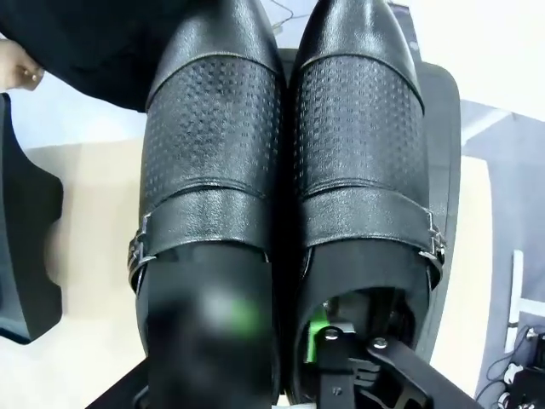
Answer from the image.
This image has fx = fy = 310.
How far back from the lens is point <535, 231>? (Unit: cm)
103.4 centimetres
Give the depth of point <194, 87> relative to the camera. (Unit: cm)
12.2 centimetres
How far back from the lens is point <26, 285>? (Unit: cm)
23.0 centimetres
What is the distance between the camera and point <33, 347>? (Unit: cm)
27.9 centimetres
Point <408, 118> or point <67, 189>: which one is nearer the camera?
point <408, 118>
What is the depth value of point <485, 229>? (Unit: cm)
28.4 centimetres
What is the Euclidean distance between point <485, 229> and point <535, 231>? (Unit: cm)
121.8 centimetres
